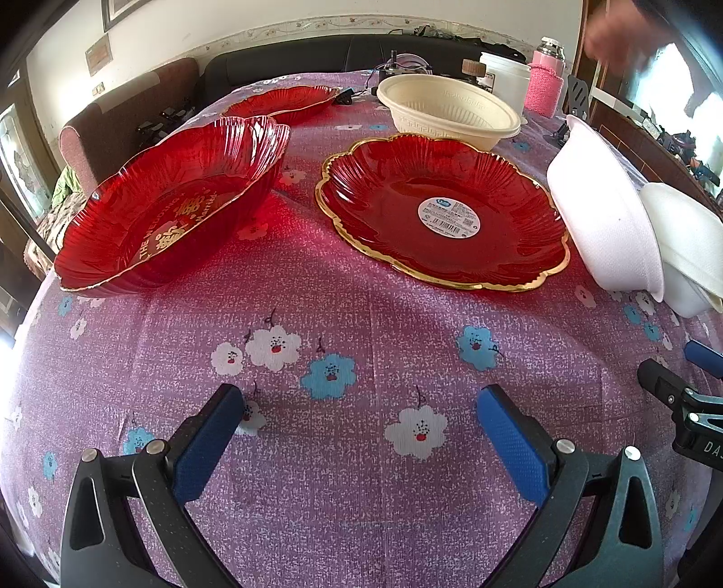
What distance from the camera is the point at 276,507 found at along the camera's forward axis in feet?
0.271

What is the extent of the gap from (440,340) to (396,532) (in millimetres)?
86

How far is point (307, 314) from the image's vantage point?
0.430 ft

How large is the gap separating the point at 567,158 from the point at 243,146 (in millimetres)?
235

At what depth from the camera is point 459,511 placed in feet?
0.264

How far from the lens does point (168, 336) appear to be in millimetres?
123

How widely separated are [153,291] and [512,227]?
0.241 meters

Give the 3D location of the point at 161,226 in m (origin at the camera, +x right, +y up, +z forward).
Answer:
(-0.161, 0.063, 0.175)

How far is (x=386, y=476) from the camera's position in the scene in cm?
9.1

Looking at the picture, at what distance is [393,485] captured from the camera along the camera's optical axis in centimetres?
8.9

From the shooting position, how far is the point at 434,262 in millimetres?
149

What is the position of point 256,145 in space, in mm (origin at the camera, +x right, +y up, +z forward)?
(-83, 126, 183)

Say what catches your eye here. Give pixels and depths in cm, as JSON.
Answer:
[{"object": "deep red dish", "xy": [172, 208], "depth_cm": 18.8}, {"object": "cream bowl", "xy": [448, 113], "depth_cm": 26.0}, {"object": "gold-rimmed red plate", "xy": [443, 213], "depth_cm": 17.3}]

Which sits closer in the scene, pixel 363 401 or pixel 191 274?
pixel 363 401

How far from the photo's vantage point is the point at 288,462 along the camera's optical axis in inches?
3.69

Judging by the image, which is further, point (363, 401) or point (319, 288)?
point (319, 288)

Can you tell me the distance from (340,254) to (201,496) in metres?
0.141

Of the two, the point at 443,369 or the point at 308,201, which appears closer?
the point at 443,369
